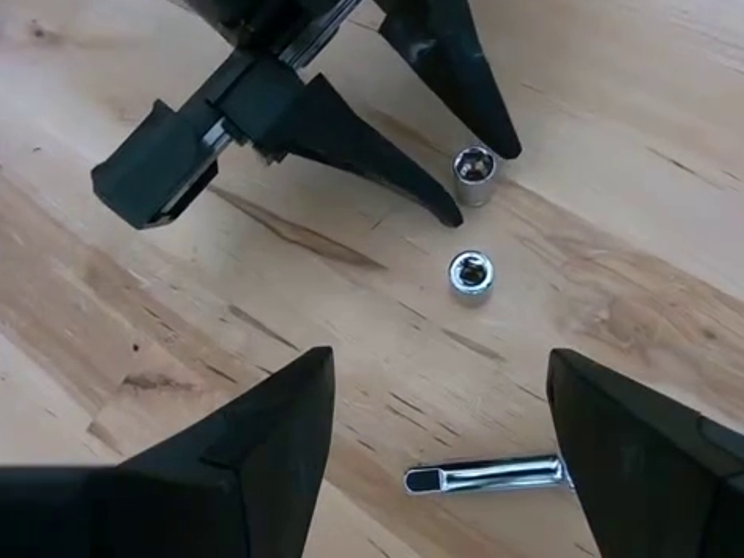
Operator: In the camera view, which horizontal direction from the gripper is the small silver socket at (475, 166) in?
Robot: right
Operator: Could the fingertips reach the silver shaft at (535, 472) only by traveling more than 4.4 cm in a straight line? True or false?
Robot: true
Operator: To reach the small silver socket at (475, 166) in this image, which way should the silver shaft at (535, 472) go vertically?
Robot: up
